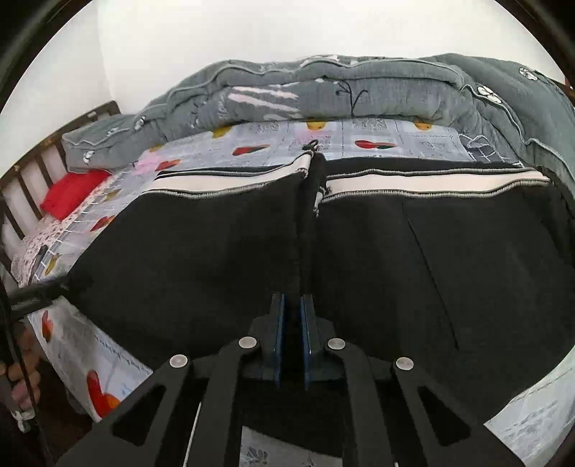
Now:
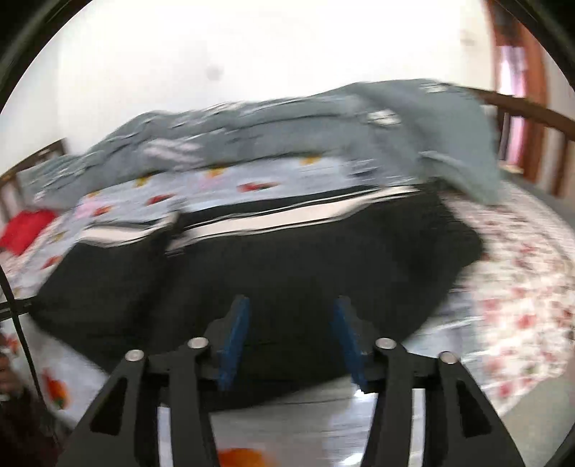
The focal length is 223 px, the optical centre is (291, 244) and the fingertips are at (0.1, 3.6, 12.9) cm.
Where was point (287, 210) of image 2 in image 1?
[442, 175]
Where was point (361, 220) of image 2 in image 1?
[511, 200]
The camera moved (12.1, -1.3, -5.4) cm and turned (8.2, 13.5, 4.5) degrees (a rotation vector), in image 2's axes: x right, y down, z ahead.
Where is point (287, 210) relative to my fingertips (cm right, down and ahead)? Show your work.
In image 1: (442, 175)
Lens distortion: too large to triangulate
Depth ≈ 31.0 cm
Right of the camera = (x − centre x) × depth ÷ focal length = (287 − 291) × 31.0 ÷ 223 = -0.6 cm
Down from the camera = (y − centre y) × depth ÷ focal length = (210 − 244) × 31.0 ÷ 223 = -4.7 cm
From the fingertips = (right, down, depth) − fingertips = (-0.6, -4.7, 31.0) − (0.1, 3.6, 12.9) = (-0.7, -8.3, 18.1) cm
Would the fingertips close on that exact spot? no
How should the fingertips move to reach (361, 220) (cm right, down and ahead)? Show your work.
In image 1: (511, 200)
Lens distortion: too large to triangulate
Depth ≈ 26.2 cm
Right of the camera ≈ 8.6 cm
Down from the camera ≈ -3.0 cm
From the fingertips = (right, down, depth) − fingertips = (8.6, -3.0, 26.2) − (0.1, 3.6, 12.9) = (8.5, -6.6, 13.3) cm
Would the fingertips close on that exact spot? no
